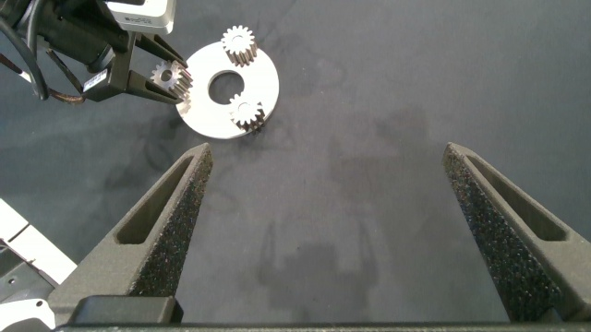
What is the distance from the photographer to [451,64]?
15.09 inches

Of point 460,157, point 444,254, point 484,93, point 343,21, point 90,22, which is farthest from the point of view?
point 343,21

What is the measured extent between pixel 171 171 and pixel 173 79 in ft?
0.95

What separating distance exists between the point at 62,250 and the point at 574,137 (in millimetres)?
630

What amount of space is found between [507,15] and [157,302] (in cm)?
50.6

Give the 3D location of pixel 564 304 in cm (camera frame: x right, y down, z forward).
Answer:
(5.7, 3.0, 6.5)

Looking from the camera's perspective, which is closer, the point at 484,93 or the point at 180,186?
the point at 180,186

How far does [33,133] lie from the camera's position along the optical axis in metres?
0.40

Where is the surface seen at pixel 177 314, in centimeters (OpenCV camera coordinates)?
(-2.7, 3.3, 6.6)

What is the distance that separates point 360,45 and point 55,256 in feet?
1.54

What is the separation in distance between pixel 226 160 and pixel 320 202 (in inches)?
5.03

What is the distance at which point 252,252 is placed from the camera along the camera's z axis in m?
0.35

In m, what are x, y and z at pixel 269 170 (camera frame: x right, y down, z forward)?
(-0.037, 0.005, 0.368)

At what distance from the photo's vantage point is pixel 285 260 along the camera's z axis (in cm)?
34.4

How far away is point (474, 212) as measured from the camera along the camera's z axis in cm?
10.1

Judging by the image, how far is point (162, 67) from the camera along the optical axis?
0.35 meters

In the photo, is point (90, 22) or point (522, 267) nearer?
point (522, 267)

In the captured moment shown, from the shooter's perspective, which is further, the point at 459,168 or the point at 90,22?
the point at 90,22

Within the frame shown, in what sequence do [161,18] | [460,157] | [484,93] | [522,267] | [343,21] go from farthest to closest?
[343,21]
[484,93]
[161,18]
[460,157]
[522,267]

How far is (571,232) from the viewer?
0.08m

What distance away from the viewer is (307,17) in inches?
16.29

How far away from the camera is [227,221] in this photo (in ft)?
1.18

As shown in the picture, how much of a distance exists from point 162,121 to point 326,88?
219mm
